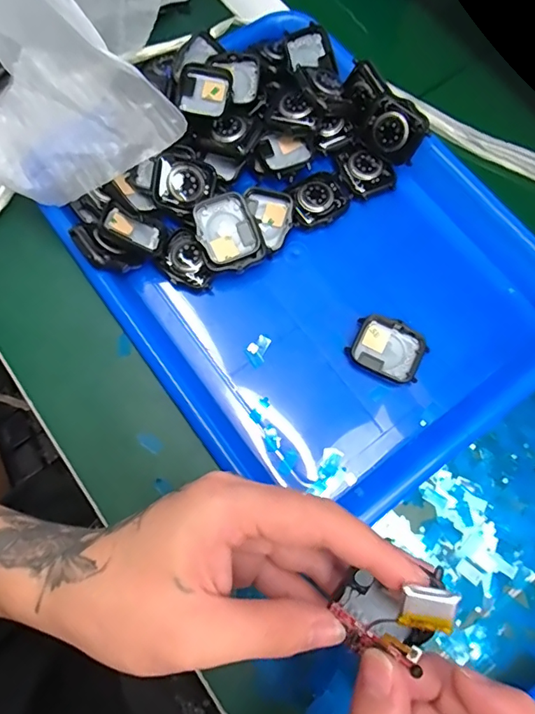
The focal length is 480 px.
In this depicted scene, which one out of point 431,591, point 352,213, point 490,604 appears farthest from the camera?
point 352,213

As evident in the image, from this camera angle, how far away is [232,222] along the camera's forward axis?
0.322 metres

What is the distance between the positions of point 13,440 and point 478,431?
80.7 cm

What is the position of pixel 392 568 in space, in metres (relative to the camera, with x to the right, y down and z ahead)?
(0.046, 0.077, 0.176)

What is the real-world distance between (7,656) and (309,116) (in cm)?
39.5

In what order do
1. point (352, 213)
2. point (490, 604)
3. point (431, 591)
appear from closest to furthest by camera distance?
point (431, 591) → point (490, 604) → point (352, 213)

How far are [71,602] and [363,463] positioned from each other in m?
0.182

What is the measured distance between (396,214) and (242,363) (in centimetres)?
15.3

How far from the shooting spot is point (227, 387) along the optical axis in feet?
1.037

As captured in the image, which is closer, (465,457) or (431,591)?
(431,591)

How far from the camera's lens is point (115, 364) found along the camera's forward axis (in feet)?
1.071

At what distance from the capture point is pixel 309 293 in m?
0.335

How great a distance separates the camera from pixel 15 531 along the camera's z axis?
0.216 m

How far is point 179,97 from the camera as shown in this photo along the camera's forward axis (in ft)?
1.100

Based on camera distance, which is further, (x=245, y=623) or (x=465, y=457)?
(x=465, y=457)

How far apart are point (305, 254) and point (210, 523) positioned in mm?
218

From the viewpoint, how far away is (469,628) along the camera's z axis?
282mm

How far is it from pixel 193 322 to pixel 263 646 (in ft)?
0.661

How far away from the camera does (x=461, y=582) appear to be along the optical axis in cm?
28.7

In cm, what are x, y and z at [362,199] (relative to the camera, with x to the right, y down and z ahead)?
(6.9, -11.4, 34.7)

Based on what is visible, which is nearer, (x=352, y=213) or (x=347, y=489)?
(x=347, y=489)

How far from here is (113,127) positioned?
30.7 centimetres

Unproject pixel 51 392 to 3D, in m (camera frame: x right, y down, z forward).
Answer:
(-0.144, 0.024, 0.323)
